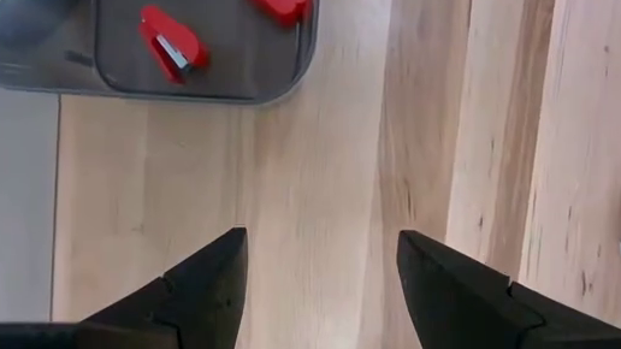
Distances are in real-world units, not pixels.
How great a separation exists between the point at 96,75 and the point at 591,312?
317mm

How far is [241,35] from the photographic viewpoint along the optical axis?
22.1cm

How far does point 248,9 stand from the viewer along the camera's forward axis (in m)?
0.22

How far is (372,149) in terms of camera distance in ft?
0.74

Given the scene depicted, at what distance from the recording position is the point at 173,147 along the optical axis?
22.7 cm

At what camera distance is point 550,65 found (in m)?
0.22

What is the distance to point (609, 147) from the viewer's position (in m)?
0.22

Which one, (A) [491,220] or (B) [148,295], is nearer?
(B) [148,295]

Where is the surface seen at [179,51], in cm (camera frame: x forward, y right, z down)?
(20.4, -6.9, -6.5)

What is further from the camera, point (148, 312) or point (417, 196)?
point (417, 196)

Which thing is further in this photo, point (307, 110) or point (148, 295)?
point (307, 110)

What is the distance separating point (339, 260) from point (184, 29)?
153 millimetres

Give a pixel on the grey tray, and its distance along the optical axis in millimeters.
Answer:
(208, 80), 223 millimeters

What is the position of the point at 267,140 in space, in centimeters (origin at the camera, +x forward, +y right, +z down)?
(22.6, -2.5, -2.0)

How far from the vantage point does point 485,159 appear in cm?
22.4

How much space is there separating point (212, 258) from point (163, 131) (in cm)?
16.4

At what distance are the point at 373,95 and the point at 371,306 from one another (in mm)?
122

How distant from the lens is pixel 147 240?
230mm
